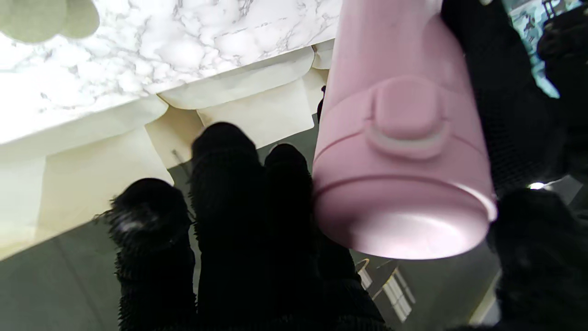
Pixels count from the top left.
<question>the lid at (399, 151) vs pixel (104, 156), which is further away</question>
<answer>pixel (104, 156)</answer>
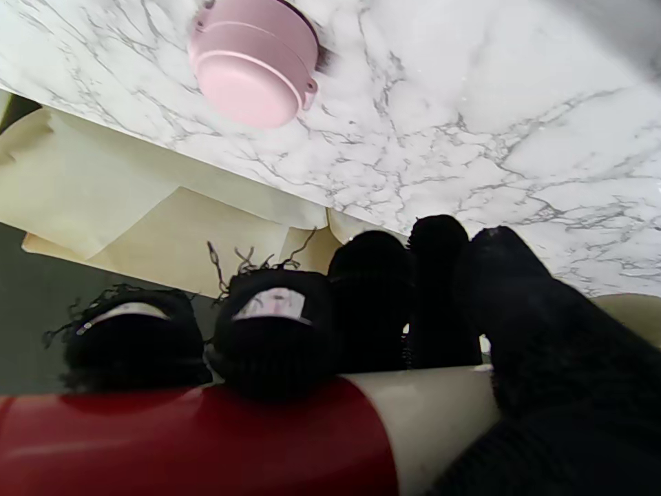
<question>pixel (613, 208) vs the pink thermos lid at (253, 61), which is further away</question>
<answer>pixel (613, 208)</answer>
